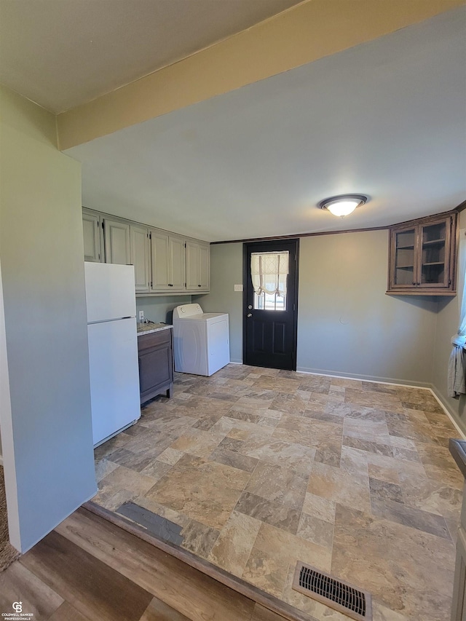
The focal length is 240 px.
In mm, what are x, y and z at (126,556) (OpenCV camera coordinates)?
(-572, 1320, 1308)

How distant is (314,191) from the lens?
208 centimetres

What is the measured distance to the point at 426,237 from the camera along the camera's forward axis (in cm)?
299

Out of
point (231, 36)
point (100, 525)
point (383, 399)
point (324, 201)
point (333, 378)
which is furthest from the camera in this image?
point (333, 378)

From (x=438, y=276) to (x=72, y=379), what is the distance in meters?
3.79

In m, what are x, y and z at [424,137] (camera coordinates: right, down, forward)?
(1.05, -0.94, 1.33)

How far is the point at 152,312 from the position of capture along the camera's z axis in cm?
384

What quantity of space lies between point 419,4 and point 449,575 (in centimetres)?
235

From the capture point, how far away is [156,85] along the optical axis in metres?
1.11

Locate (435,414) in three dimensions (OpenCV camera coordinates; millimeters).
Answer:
(2266, 1168, 2734)

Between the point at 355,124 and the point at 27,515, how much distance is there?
8.83 ft

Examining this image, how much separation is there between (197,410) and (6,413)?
1.90 metres

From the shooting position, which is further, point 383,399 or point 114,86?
point 383,399

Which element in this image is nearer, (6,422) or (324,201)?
(6,422)

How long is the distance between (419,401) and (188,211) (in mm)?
3593

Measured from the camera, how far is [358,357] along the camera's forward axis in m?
3.73

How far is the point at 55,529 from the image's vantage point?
4.78 feet

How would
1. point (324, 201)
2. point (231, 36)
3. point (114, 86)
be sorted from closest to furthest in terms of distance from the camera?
point (231, 36), point (114, 86), point (324, 201)

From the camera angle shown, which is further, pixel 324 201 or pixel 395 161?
pixel 324 201

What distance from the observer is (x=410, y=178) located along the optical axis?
185 cm

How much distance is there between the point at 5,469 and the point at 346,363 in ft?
12.8

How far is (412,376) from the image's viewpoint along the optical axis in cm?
344

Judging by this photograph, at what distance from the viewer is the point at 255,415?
9.03 ft
